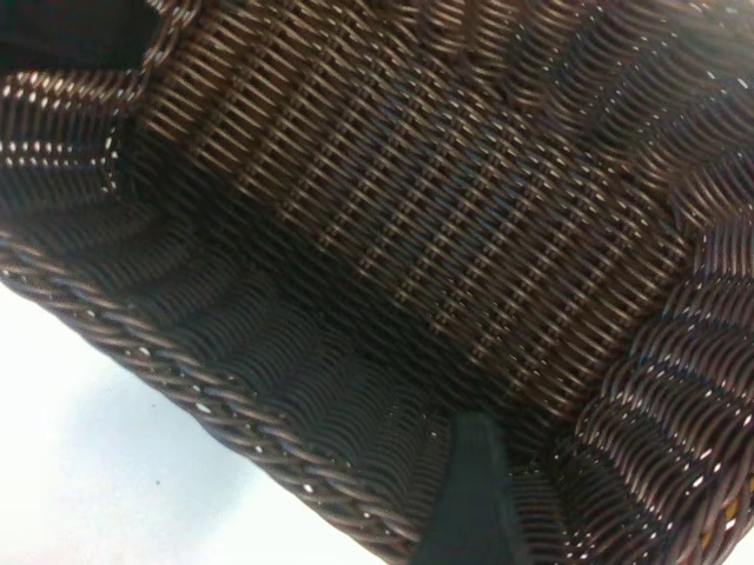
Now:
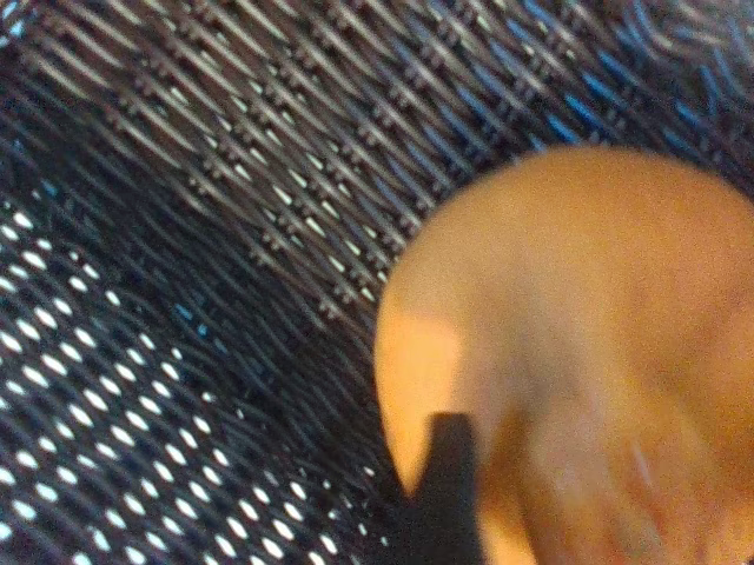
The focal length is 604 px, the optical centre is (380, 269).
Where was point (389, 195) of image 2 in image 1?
[351, 172]
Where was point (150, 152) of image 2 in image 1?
[215, 166]
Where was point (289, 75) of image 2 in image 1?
[288, 114]
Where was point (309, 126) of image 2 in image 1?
[302, 140]
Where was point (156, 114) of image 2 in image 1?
[217, 144]
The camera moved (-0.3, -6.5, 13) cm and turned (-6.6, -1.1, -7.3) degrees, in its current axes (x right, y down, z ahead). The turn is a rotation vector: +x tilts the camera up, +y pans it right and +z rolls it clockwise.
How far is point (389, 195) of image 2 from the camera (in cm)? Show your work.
In image 1: (351, 172)
Lens distortion: small
With the camera's turn undone = (351, 172) rotated by (6.6, 1.1, 7.3) degrees = (379, 97)
Parallax in y = 97 - 195 = -98 px
Pixels from centre = 97 - 269 = -172 px
Depth = (focal length × move down - pixels from centre × move ahead) / parallax = (604 × (-6.5) - (-172) × 13) / (-98) = (-3926 - (-2236)) / (-98) = -1690 / (-98) = 17.2 cm
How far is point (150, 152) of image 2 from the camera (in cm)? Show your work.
In image 1: (215, 166)
Lens distortion: small
With the camera's turn undone = (215, 166) rotated by (6.6, 1.1, 7.3) degrees = (242, 73)
Parallax in x = 242 - 150 = 92 px
Pixels from centre = 242 - 380 = -138 px
Depth = (focal length × move right - pixels from centre × move ahead) / parallax = (604 × (-0.3) - (-138) × 13) / 92 = (-181.2 - (-1794)) / 92 = 1612.8 / 92 = 17.5 cm
